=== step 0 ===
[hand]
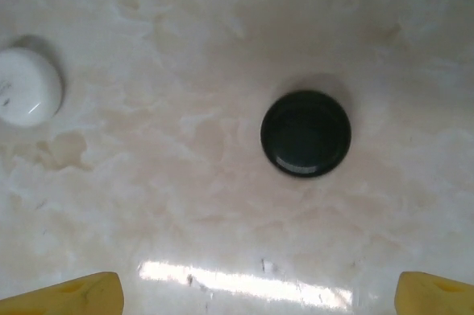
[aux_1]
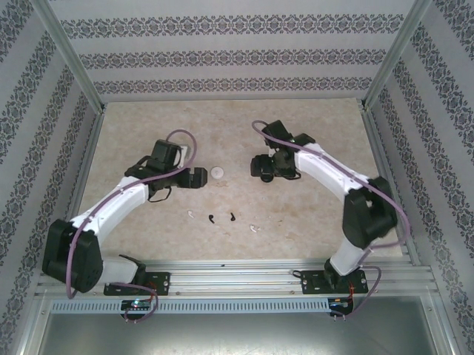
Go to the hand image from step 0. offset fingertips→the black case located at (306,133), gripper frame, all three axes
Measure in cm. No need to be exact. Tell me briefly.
3 cm to the right, 2 cm up and 9 cm forward, relative to the hand.
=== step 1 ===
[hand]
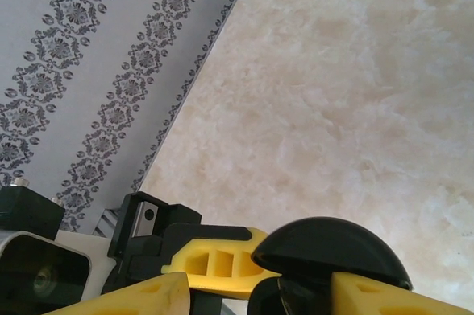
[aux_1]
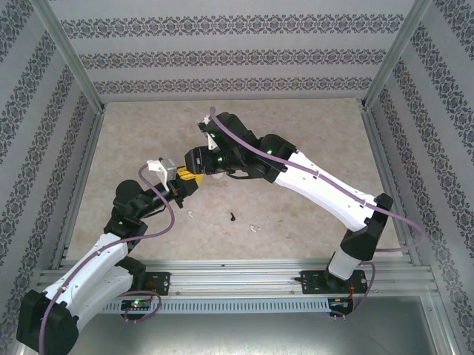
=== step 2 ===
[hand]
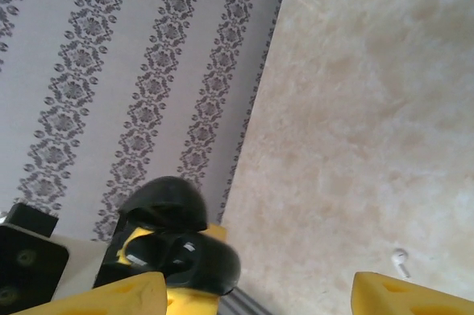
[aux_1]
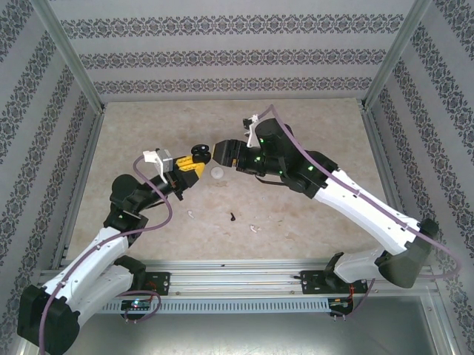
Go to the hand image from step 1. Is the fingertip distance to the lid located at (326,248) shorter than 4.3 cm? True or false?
true
